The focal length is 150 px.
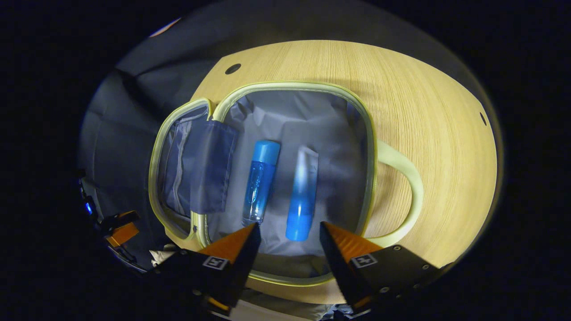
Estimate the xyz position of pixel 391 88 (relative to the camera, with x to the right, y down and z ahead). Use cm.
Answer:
(20.6, -17.0, 18.6)

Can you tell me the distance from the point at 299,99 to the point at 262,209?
0.649 ft

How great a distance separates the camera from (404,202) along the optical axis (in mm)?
162

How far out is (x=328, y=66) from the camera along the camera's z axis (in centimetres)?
22.9

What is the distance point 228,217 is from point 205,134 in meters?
0.166

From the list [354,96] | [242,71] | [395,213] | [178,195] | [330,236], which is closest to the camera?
[330,236]

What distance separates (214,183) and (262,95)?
0.175 metres

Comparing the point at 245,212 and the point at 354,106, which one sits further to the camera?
the point at 245,212

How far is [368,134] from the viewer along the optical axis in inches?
5.28

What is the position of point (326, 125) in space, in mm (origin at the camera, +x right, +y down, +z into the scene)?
(61, -68, 205)

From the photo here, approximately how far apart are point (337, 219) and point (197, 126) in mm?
320

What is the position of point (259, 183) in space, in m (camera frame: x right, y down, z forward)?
(-0.041, 0.032, 0.214)

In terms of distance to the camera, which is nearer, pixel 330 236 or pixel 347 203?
pixel 330 236

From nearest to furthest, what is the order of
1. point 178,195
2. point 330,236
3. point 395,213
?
point 330,236 → point 395,213 → point 178,195

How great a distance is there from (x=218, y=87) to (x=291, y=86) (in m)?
0.273

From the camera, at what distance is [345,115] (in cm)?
18.1

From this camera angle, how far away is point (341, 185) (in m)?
0.188

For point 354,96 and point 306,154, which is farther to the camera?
point 306,154

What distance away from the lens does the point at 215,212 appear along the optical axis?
19.7 cm

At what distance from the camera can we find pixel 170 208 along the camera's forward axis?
25.0 cm

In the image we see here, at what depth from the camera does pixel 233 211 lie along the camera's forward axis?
229 mm

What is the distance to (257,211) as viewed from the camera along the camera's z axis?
211 mm

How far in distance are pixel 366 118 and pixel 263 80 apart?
0.252 metres
